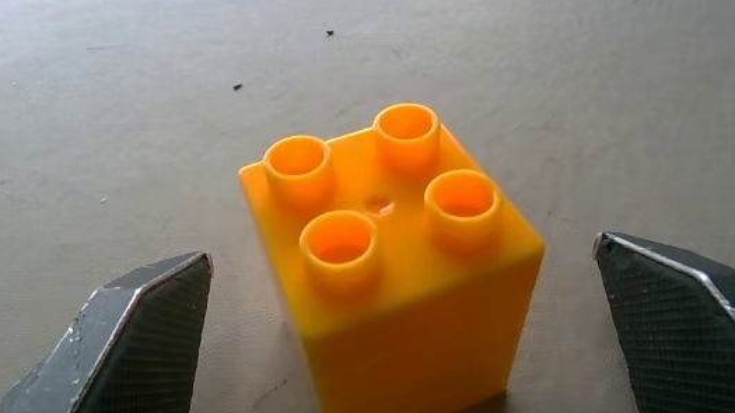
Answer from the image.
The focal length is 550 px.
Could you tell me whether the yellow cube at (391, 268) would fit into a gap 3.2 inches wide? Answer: yes
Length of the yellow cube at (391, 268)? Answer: 2.0 inches
